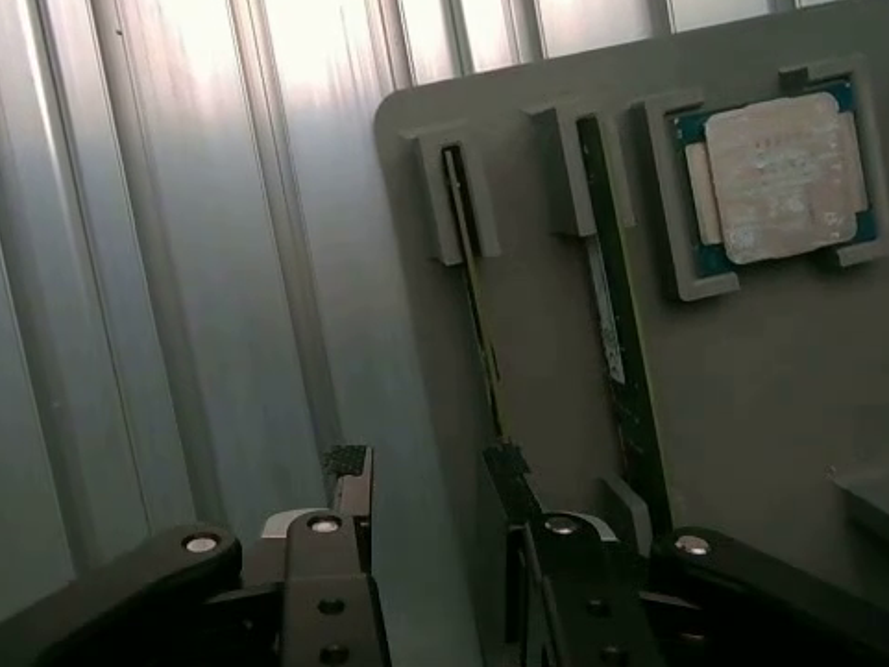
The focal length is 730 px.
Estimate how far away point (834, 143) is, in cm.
20.1
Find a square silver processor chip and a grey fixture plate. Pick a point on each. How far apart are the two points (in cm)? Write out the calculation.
Square silver processor chip: pixel (782, 157), depth ~ 20.0 cm
Grey fixture plate: pixel (819, 374), depth ~ 21.7 cm
Gap in the image plane ~ 6.7 cm
Depth gap = 21.7 - 20.0 = 1.7 cm
Total distance = sqrt(gap in the image plane**2 + depth gap**2) = sqrt(6.7**2 + 1.7**2) = 6.9 cm
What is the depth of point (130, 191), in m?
0.215
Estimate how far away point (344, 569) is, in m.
0.090
